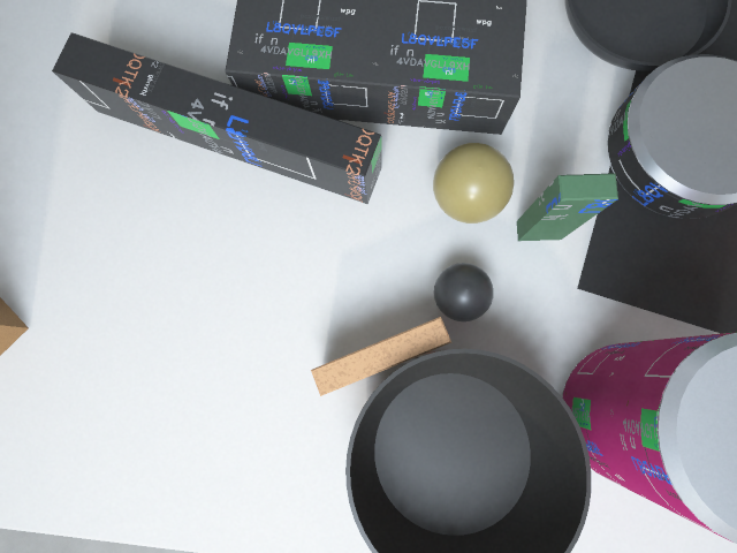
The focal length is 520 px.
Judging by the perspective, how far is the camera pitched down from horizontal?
about 80°
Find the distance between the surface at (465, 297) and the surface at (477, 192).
about 5cm
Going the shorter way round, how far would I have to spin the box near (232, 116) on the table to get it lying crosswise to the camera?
about 20°
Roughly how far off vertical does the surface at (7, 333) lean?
about 0°
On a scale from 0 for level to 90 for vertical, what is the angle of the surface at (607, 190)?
about 1°
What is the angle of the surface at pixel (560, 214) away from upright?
about 0°
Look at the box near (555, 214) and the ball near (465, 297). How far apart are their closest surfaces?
about 3cm
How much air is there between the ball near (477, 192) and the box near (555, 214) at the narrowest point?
about 1cm
